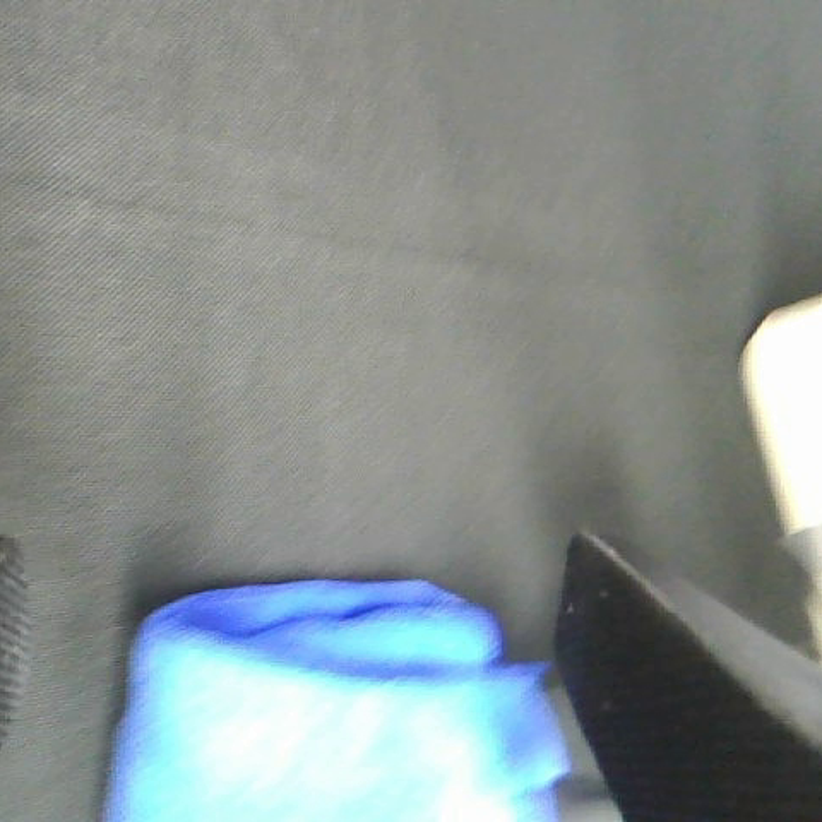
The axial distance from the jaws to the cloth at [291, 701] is 12.3 centimeters.
